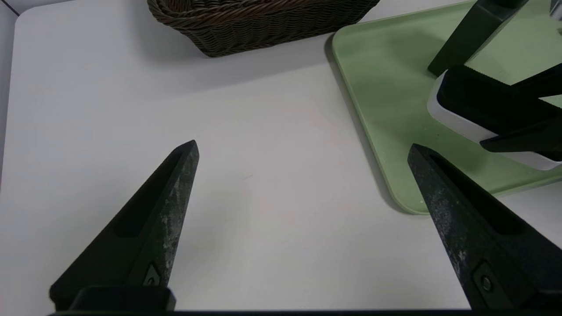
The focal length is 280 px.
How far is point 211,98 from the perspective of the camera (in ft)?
1.196

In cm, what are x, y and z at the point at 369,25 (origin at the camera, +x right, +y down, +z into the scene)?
(12.5, -18.9, 39.4)

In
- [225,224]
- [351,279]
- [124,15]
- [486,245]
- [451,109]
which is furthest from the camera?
[124,15]

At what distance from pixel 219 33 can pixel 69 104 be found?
0.220 m

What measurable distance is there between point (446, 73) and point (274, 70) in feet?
0.670

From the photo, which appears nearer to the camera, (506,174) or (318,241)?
(318,241)

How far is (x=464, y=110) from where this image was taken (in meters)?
0.257

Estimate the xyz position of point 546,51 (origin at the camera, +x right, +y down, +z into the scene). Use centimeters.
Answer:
(36.5, -14.9, 38.5)

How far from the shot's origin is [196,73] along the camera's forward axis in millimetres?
379

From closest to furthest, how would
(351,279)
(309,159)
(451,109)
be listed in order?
(451,109), (351,279), (309,159)

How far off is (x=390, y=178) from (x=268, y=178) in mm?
139

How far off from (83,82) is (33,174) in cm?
13.3

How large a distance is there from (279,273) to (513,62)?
0.412 m

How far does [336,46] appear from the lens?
15.27 inches

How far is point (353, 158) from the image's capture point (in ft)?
1.093

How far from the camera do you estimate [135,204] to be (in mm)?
88

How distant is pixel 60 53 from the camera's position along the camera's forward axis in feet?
1.293

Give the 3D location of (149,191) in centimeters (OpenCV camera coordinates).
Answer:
(-4.4, 1.1, 9.4)

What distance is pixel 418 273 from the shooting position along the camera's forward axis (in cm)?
28.7

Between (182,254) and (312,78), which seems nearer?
(182,254)

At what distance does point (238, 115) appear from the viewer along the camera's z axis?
0.355 metres

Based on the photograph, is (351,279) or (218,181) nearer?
(351,279)

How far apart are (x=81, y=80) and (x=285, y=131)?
0.934 feet
